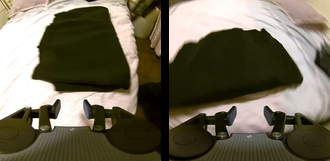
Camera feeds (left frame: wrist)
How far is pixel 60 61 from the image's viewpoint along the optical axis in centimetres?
31.5

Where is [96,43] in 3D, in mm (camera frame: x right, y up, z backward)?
(58, 129, -301)

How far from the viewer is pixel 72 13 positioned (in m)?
0.396

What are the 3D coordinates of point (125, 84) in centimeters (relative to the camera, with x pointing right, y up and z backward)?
(12.9, -1.1, -24.1)

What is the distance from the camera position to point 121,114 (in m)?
0.083

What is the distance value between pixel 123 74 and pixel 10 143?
0.275 metres

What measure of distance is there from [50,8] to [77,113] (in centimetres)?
81.0

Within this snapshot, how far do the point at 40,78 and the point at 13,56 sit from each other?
0.932 ft

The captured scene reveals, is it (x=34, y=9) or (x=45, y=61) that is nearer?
(x=45, y=61)

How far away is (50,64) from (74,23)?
0.694 ft

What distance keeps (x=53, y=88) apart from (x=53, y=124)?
0.123m

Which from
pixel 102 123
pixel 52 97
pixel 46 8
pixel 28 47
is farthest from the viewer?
pixel 46 8

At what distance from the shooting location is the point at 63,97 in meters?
0.290

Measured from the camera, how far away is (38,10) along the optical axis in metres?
0.615

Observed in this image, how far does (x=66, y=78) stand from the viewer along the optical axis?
0.288 metres

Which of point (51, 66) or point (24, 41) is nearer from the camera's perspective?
point (51, 66)

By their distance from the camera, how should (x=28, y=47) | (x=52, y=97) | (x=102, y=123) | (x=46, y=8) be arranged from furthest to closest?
(x=46, y=8)
(x=28, y=47)
(x=52, y=97)
(x=102, y=123)

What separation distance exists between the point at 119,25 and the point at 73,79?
1.124 ft

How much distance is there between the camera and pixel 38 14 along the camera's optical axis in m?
0.576

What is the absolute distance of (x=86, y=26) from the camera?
13.16 inches

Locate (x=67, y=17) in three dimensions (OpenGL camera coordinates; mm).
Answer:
(-62, 326, -394)

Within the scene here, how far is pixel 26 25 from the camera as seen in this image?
1.736 ft

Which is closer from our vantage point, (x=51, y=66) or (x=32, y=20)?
(x=51, y=66)
